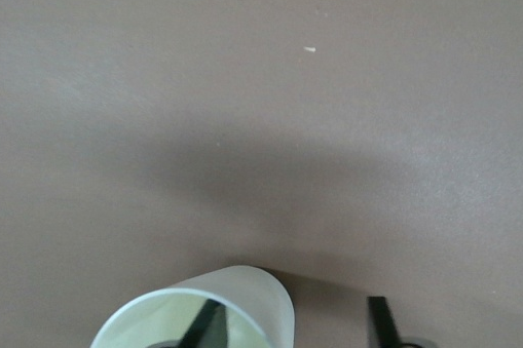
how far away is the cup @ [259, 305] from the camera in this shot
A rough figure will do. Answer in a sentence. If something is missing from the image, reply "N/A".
The camera is separated from the cup @ [259, 305] by 16 cm.
